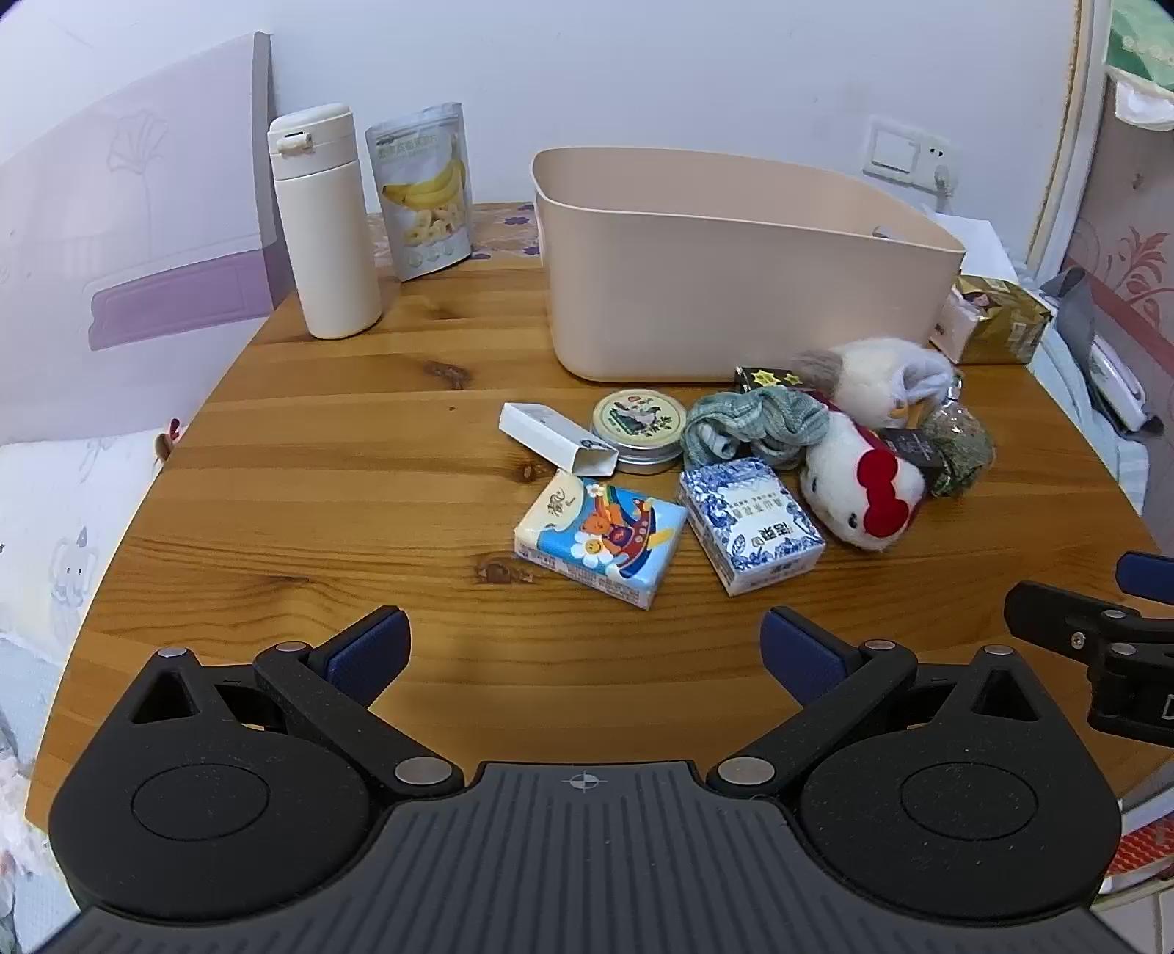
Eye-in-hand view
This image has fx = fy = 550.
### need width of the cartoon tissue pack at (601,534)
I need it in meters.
0.064 meters

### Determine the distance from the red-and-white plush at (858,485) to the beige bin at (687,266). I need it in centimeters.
14.1 centimeters

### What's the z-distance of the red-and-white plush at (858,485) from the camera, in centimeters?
22.7 centimeters

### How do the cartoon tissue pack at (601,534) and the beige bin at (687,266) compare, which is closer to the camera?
the cartoon tissue pack

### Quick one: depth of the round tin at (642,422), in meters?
0.285 meters

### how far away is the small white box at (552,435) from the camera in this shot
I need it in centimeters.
26.2 centimeters

